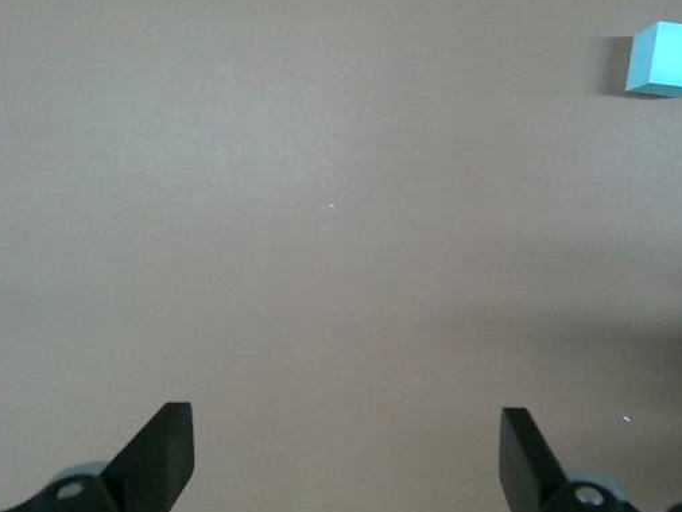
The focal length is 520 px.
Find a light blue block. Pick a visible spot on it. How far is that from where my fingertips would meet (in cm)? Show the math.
Where the fingertips would meet: pixel (347, 433), depth ~ 16.4 cm
Light blue block: pixel (670, 54), depth ~ 52.6 cm
Ahead = object depth - fingertip depth = 52.6 - 16.4 = 36.2 cm
Right of the fingertips ~ 30.5 cm
Down from the fingertips ~ -24.7 cm
Straight-line distance = sqrt(ahead**2 + right**2 + down**2) = sqrt(36.2**2 + 30.5**2 + (-24.7)**2) = 53.4 cm
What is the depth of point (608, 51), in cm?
58.5
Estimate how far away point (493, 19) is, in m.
0.587
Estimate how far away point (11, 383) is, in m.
0.654
